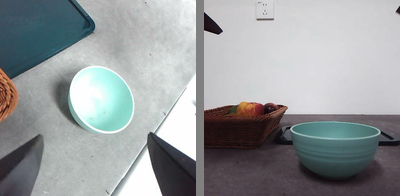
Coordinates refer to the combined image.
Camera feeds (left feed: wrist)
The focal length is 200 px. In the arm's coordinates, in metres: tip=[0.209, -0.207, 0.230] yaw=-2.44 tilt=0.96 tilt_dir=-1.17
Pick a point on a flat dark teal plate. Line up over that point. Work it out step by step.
Flat dark teal plate: pixel (19, 26)
Where the gripper would land: (42, 180)
Gap right in the picture ≈ -0.081 m
Gap up in the picture ≈ 0.261 m
Picture right, in the arm's axes = (cos(yaw), sin(yaw)) = (cos(-2.44), sin(-2.44)) = (-0.764, -0.645)
Picture up, in the arm's axes = (-sin(yaw), cos(yaw)) = (0.645, -0.764)
Move = gap right × picture right + gap up × picture up = -0.081 × (-0.764, -0.645) + 0.261 × (0.645, -0.764) = (0.230, -0.147) m
Target = tip + move = (0.209, -0.207) + (0.230, -0.147) = (0.439, -0.354) m
Distance to move = √(0.230² + (-0.147)²) = 0.273 m
Lined up already (within 0.02 m)? 0.273 ≥ 0.02, so no
